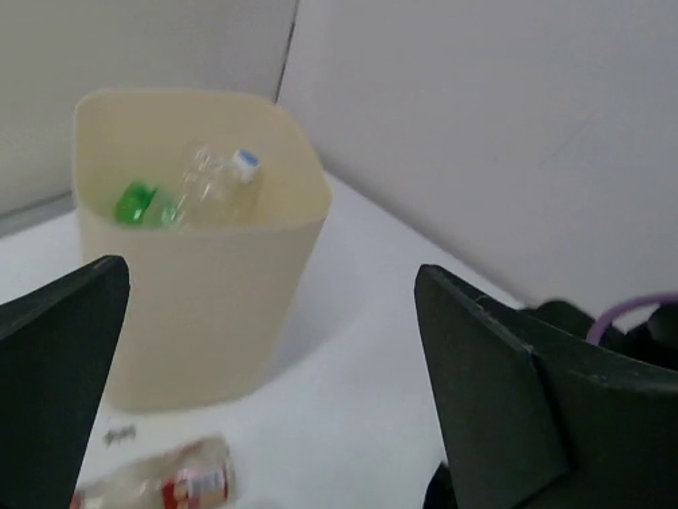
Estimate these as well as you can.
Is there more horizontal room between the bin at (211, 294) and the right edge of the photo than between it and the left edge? yes
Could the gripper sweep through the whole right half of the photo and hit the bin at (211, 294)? no
